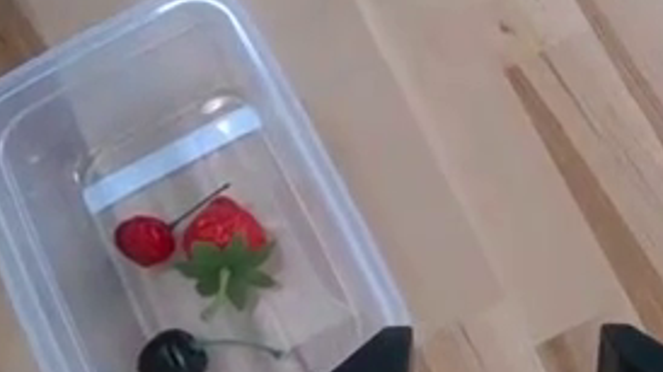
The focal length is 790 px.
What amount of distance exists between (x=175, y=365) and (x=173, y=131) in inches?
4.22

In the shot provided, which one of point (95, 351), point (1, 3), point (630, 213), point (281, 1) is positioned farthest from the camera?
point (1, 3)

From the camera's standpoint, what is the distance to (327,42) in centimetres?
36.2

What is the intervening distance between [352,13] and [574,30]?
10.1 cm

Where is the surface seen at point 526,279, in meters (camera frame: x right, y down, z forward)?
(0.082, 0.039, 0.318)

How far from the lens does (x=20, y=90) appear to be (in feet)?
1.05

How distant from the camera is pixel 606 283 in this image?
12.24 inches

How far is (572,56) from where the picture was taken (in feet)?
1.11

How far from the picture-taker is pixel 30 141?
1.115 ft

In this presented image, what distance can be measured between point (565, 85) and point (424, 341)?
0.419 ft

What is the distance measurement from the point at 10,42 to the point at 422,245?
0.22 m

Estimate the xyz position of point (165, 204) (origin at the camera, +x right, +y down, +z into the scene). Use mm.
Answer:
(-70, 8, 353)

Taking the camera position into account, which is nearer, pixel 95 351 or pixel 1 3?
pixel 95 351

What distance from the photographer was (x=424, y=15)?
0.36 metres

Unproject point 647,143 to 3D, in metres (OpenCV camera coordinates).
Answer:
(0.136, -0.018, 0.323)

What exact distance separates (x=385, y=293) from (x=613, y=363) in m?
0.19

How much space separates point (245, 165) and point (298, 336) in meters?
0.08

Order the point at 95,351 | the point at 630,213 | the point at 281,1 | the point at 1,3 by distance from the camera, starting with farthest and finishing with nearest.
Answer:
the point at 1,3, the point at 281,1, the point at 95,351, the point at 630,213

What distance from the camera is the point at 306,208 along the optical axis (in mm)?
342

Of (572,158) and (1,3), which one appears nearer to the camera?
(572,158)

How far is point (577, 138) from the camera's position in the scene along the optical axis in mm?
329

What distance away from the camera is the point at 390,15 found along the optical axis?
1.183 feet

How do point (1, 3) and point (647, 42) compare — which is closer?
point (647, 42)
